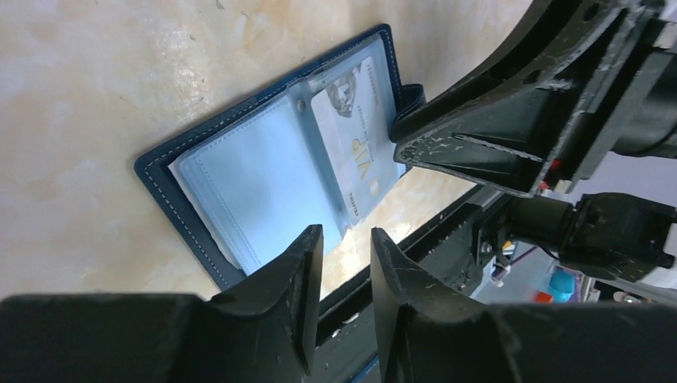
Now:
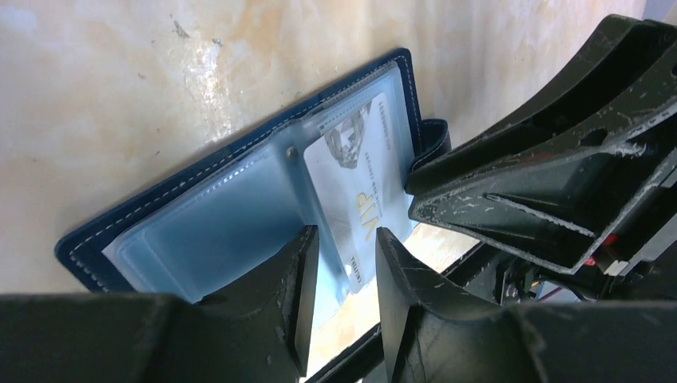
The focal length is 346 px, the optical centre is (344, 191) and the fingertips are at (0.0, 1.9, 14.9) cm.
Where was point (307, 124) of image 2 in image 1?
[312, 81]
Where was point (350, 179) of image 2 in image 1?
[346, 126]
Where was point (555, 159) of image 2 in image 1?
[503, 97]
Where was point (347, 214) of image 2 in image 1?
[346, 156]
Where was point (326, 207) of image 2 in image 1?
[329, 148]
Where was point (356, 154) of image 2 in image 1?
[350, 106]
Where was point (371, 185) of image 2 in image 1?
[363, 133]
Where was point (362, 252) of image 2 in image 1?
[358, 189]
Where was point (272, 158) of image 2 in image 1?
[287, 107]
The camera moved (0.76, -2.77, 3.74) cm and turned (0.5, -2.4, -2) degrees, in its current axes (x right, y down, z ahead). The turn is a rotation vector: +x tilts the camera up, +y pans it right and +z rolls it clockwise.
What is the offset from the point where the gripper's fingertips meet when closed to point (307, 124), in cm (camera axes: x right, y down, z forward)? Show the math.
Same point in image 1: (312, 81)
Lens distortion: small
Corrected for the turn = (312, 81) rotated by (-0.5, 2.4, 2) degrees = (330, 84)
Disparity in y = 84 - 124 = -40 px
Pixels from centre = 84 - 191 = -107 px
Depth = (focal length * move down - pixels from centre * move ahead) / disparity = (346 * (-2.77) - (-107) * 3.74) / (-40) = (-958.42 - (-400.18)) / (-40) = -558.24 / (-40) = 14.0 cm
Right of the camera = (x - centre x) * depth / focal length = (307 - 344) * 14.0 / 346 = -1.5 cm
Down from the camera = (y - centre y) * depth / focal length = (124 - 191) * 14.0 / 346 = -2.7 cm
From the fingertips = (right, down, depth) - fingertips = (-1.5, -2.7, 14.0) - (0.0, 1.9, 14.9) = (-1.5, -4.6, -0.9) cm
Between the fingers? no
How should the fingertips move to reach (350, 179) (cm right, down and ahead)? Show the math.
Same point in image 1: (346, 126)
Lens distortion: small
Corrected for the turn = (346, 126) rotated by (-0.5, 2.4, 2) degrees = (363, 129)
Disparity in y = 129 - 179 = -50 px
Pixels from centre = 129 - 191 = -62 px
Depth = (focal length * move down - pixels from centre * move ahead) / disparity = (346 * (-2.77) - (-62) * 3.74) / (-50) = (-958.42 - (-231.88)) / (-50) = -726.54 / (-50) = 14.5 cm
Right of the camera = (x - centre x) * depth / focal length = (350 - 344) * 14.5 / 346 = 0.3 cm
Down from the camera = (y - centre y) * depth / focal length = (179 - 191) * 14.5 / 346 = -0.5 cm
From the fingertips = (right, down, depth) - fingertips = (0.3, -0.5, 14.5) - (0.0, 1.9, 14.9) = (0.3, -2.4, -0.4) cm
Between the fingers? no
